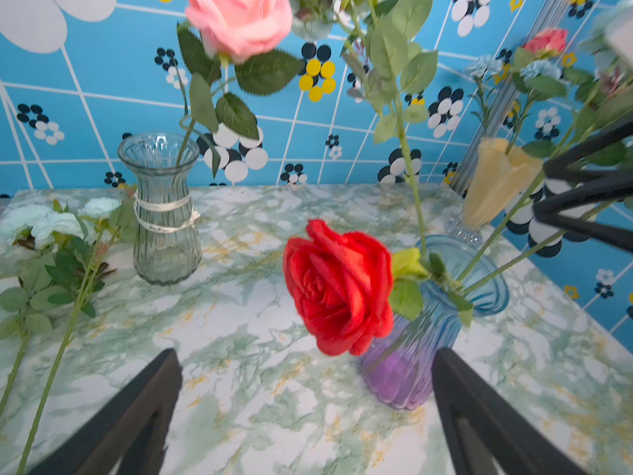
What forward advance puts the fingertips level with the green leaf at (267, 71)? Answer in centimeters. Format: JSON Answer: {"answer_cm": 19.7}
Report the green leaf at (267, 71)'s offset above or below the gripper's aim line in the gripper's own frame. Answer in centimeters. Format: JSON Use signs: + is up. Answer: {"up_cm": 6.5}
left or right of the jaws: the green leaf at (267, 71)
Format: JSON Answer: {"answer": "left"}
